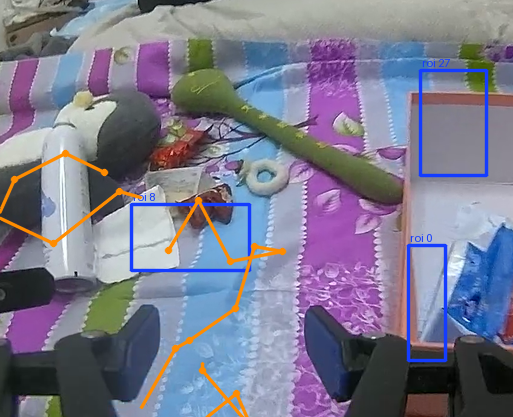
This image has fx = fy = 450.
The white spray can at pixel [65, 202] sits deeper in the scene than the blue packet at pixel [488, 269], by 15.1 cm.
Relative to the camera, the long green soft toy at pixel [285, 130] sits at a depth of 58.7 cm.
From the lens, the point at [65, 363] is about 8.7 cm away.
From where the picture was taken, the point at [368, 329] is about 35.4 cm away.
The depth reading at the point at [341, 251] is 44.5 cm.
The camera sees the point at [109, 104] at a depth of 58.7 cm.
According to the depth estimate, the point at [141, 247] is 50.2 cm from the camera.
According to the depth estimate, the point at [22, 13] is 166.7 cm from the camera.
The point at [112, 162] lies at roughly 57.7 cm from the camera.
